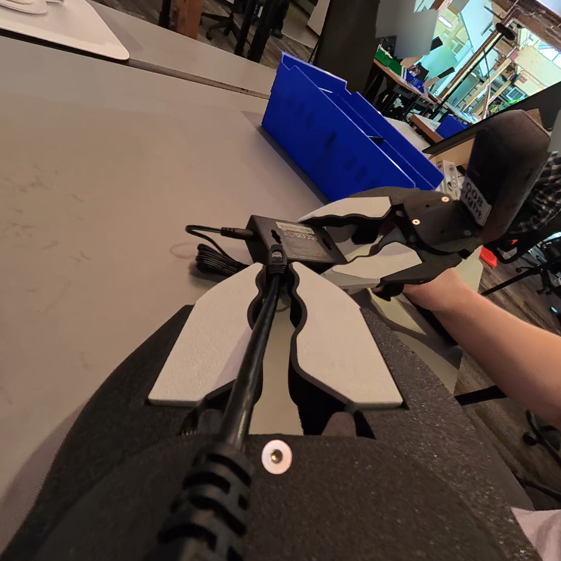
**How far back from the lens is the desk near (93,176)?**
21.4 cm

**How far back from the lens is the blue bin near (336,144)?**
36.4 cm

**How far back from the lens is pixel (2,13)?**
26.5 cm

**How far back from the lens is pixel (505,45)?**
469.2 cm

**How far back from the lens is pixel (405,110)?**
459.4 cm

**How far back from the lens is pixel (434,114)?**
484.9 cm

